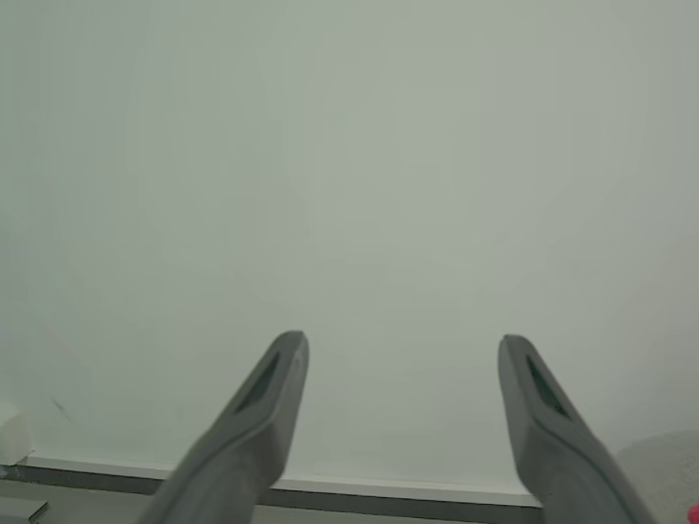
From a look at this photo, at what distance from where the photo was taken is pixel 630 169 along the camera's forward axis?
0.531m

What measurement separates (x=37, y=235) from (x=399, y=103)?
1.904 feet

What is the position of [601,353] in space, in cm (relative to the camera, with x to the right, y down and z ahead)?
(33.2, 12.2, 60.0)

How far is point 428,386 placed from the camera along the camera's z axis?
67.8cm

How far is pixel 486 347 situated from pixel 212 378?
422mm

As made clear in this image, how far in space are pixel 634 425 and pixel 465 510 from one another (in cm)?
28.3

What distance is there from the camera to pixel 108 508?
842 mm

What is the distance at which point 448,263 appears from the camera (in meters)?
0.621

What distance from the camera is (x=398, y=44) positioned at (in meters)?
0.563

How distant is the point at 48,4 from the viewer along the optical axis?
0.661 meters

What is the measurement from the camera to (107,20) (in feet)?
2.121

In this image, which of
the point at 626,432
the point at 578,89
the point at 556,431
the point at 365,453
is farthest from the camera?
the point at 365,453

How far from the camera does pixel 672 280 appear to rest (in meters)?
0.552

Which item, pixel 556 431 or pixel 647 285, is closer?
pixel 556 431

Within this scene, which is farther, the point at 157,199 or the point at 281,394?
the point at 157,199

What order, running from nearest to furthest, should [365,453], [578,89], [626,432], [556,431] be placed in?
[556,431]
[578,89]
[626,432]
[365,453]

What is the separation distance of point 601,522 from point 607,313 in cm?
60.4

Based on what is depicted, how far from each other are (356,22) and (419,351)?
42.5cm

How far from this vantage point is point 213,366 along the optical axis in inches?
29.99

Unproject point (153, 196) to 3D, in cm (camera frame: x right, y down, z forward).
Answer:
(-26.9, -9.0, 70.4)

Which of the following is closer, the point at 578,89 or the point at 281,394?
the point at 281,394

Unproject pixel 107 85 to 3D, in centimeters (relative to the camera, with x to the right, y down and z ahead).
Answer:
(-31.5, -23.2, 67.3)

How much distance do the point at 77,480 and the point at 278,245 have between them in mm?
605
